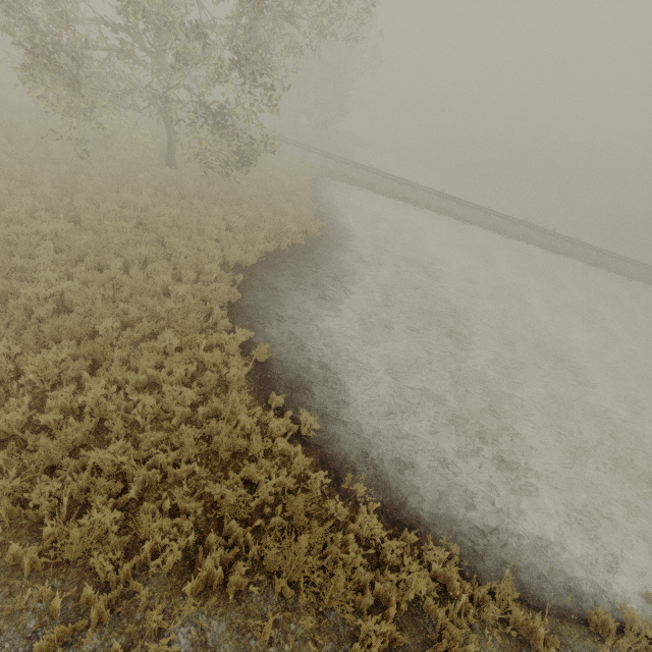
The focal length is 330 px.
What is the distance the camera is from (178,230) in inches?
468

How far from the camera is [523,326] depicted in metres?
15.2

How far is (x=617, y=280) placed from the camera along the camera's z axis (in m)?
29.2

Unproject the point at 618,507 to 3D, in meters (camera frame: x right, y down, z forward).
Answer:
(7.43, 4.62, 8.27)

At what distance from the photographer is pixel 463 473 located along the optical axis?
7.50 meters

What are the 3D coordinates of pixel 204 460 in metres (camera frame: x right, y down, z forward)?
(-2.14, 2.37, 5.73)

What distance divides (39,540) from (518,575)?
769cm

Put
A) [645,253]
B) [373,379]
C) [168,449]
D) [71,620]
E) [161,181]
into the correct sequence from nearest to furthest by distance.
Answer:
[71,620]
[168,449]
[373,379]
[161,181]
[645,253]

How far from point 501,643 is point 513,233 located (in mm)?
30133

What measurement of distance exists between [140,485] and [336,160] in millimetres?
28096

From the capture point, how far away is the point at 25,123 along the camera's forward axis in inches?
564

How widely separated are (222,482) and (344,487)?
231cm

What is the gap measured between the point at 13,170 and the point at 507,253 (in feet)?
95.2

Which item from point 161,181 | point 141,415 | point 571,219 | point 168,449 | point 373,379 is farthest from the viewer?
point 571,219

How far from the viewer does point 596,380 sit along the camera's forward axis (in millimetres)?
13281

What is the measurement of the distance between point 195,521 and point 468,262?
65.8ft

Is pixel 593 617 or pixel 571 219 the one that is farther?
pixel 571 219

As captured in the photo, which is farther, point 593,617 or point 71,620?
point 593,617

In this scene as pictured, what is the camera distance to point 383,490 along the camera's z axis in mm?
6441

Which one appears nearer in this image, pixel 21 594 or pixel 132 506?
pixel 21 594

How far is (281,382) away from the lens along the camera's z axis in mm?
7820

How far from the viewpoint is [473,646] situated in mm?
4387
